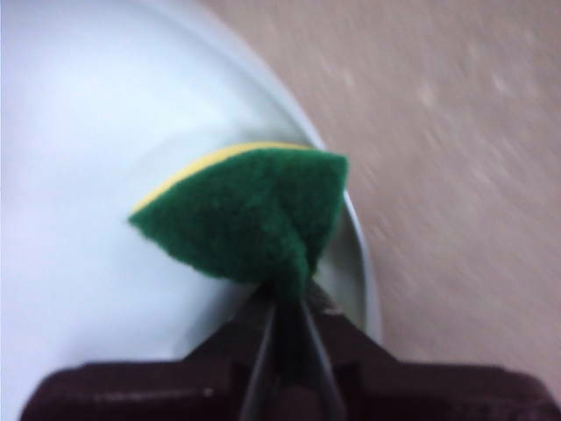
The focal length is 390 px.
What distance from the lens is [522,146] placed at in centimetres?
36.2

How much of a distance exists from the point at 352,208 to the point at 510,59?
0.251 meters

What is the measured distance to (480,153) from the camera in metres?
0.346

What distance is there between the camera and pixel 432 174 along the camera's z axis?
0.326 meters

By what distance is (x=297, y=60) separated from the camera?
32.7 cm

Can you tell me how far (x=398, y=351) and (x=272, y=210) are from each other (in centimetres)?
19.1

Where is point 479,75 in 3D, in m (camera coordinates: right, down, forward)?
(0.182, -0.127, 0.377)

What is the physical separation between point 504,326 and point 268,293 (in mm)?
255

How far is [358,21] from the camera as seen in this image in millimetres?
358

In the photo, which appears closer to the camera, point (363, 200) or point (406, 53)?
point (363, 200)

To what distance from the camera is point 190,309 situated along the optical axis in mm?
243

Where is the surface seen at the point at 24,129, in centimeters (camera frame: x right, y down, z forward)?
(-16.3, -4.9, 24.5)

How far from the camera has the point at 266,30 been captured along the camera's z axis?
0.328 metres

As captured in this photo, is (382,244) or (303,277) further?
(382,244)

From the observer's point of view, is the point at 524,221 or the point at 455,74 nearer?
the point at 524,221

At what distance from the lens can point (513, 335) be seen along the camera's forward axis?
0.972ft

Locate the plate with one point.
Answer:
(79,176)

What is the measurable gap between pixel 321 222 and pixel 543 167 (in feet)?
1.051
